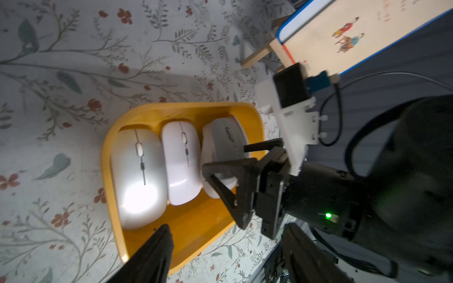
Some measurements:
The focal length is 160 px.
When adding a border on one side to centre the grey mouse, which side is left without a border, left or right? right
To slide the grey mouse to the nearest side edge of the photo, which way should it move, right or left? left
